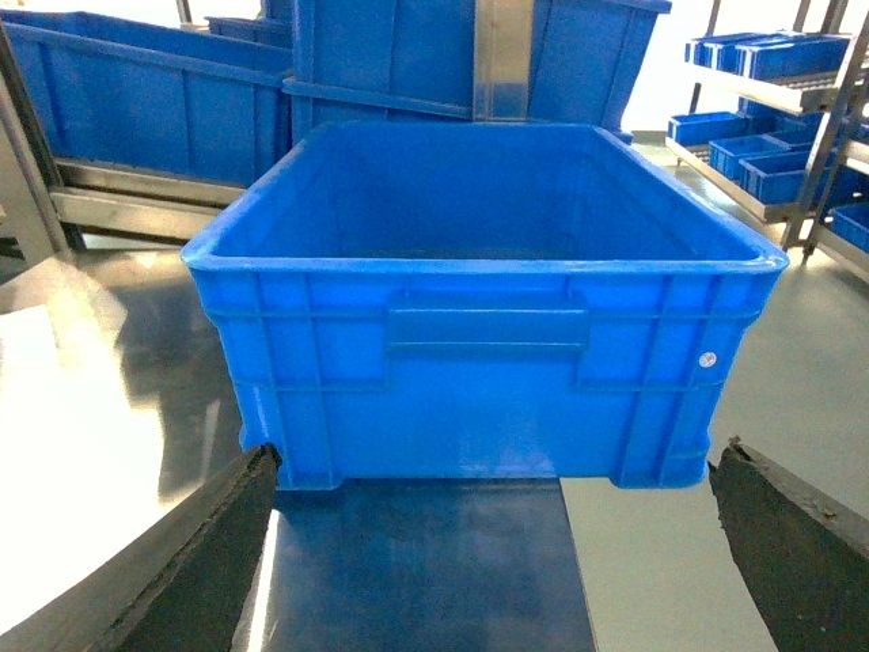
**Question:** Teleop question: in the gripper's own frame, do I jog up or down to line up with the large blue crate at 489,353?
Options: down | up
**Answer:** down

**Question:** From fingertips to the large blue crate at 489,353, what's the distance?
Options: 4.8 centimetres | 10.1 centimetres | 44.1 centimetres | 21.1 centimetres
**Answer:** 21.1 centimetres

